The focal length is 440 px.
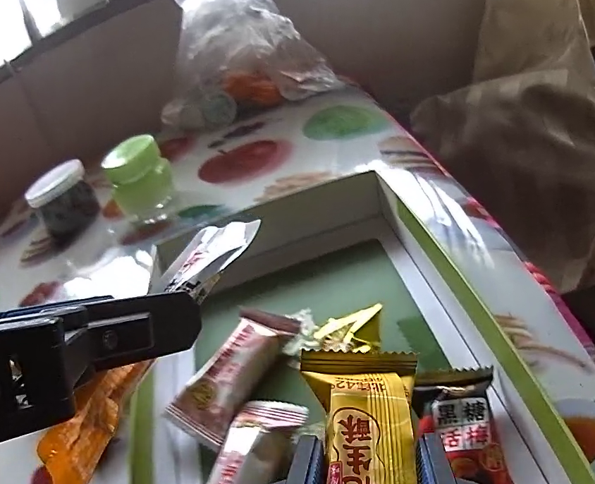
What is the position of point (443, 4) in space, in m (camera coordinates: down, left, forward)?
(-0.389, -0.207, 0.590)

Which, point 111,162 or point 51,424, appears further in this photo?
point 111,162

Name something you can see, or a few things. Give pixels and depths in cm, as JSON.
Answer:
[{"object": "gold packet", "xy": [369, 475], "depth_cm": 9.5}, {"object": "dark packet", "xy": [469, 447], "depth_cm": 12.6}]

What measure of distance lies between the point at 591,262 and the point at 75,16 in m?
0.805

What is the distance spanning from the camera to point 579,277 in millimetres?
448

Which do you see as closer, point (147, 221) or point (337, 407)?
point (337, 407)

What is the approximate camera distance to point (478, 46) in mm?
594

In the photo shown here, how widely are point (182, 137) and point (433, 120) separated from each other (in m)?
0.360

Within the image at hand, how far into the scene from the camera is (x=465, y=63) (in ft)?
2.086

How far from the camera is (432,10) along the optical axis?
1.951ft

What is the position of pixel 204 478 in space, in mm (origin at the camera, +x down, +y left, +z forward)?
(98, 43, 163)

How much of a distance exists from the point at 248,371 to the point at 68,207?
0.323m

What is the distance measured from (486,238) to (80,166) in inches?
15.23

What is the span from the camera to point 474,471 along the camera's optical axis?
0.121m

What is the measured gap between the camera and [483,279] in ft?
0.709

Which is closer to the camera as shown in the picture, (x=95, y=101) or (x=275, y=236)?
(x=275, y=236)

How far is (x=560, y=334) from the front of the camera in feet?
0.576

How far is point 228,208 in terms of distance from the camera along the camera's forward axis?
351 millimetres
